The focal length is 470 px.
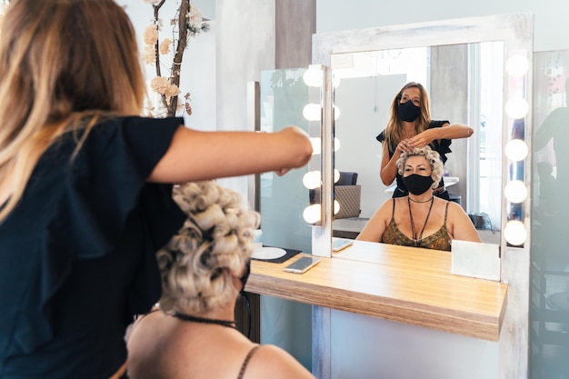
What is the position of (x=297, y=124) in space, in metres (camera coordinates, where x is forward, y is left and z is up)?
(1.73, -0.05, 0.24)

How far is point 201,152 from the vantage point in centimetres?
58

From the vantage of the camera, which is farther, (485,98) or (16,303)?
(485,98)

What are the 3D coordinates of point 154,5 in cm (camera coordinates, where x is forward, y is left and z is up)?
(173, 47, 67)

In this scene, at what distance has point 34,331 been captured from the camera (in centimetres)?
56

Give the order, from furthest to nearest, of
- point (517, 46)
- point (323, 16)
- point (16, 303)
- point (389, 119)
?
point (323, 16) → point (389, 119) → point (517, 46) → point (16, 303)

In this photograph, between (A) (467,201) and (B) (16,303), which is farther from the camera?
(A) (467,201)

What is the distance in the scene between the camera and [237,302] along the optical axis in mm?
1825

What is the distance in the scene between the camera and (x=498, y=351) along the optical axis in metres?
1.44

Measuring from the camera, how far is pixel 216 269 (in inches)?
28.5

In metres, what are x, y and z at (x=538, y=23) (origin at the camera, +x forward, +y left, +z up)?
(1.62, -0.86, 0.57)

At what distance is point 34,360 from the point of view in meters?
0.58

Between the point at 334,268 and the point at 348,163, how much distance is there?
367 millimetres

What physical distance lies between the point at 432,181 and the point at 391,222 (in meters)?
0.20

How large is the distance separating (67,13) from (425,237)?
1281 mm

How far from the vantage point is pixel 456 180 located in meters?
1.47

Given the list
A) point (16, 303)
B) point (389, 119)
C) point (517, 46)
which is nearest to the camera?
point (16, 303)

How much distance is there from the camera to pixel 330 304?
1.39 meters

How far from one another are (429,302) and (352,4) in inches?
47.0

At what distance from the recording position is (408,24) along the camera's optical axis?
1466mm

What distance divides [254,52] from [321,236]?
2.55 feet

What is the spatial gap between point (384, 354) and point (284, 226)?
58 cm
